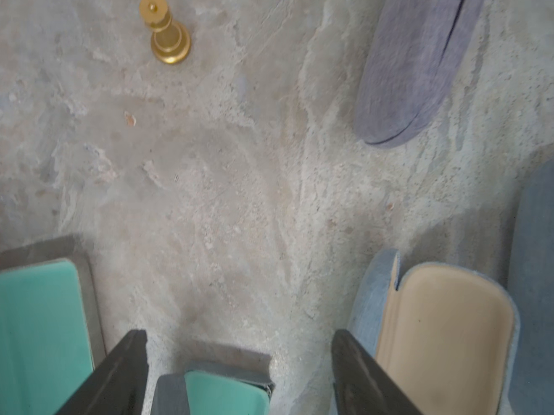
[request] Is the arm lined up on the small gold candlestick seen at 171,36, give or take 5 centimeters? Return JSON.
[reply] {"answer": false}
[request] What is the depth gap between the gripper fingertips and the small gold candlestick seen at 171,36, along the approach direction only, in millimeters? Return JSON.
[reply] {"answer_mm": 151}
